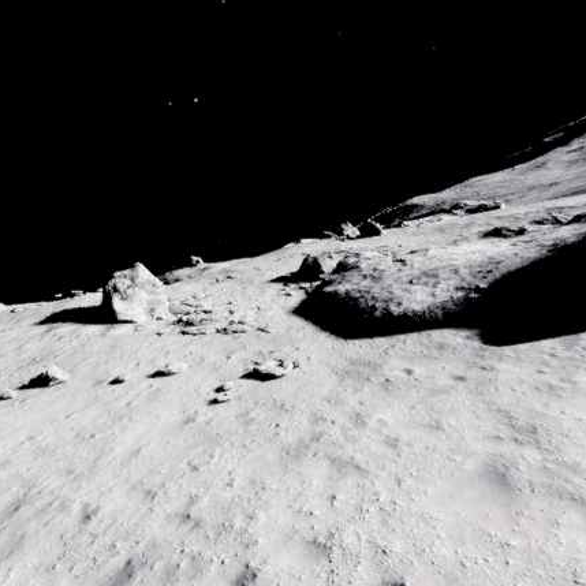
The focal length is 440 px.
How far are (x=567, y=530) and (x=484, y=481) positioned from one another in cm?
152

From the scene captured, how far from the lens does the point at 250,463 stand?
357 inches

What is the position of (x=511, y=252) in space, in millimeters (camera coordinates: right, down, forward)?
(11178, -2007, 21619)

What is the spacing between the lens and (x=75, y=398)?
15.0 m

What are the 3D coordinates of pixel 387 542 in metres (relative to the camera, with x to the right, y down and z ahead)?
(1.30, 3.44, 5.74)

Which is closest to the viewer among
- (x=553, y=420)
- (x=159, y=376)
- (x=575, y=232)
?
(x=553, y=420)

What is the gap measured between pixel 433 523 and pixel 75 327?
22553 mm

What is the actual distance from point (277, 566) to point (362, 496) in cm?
185

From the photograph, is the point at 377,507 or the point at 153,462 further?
the point at 153,462

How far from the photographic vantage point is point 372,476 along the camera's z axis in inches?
298

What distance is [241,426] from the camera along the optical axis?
11.2m

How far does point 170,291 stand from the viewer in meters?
31.5

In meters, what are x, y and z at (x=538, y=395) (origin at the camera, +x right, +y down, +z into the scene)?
(5.72, 2.41, 9.64)

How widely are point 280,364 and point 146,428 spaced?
16.6ft

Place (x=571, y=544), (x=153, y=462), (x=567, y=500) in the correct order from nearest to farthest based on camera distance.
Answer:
(x=571, y=544)
(x=567, y=500)
(x=153, y=462)

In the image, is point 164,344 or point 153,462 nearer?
point 153,462

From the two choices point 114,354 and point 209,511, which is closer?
point 209,511

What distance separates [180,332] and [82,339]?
4.72 m

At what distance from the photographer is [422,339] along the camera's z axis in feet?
55.8

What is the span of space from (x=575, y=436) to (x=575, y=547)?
10.3ft

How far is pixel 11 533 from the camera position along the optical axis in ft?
26.8

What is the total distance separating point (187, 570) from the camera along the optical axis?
6164 mm

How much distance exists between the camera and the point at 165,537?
7.13 meters
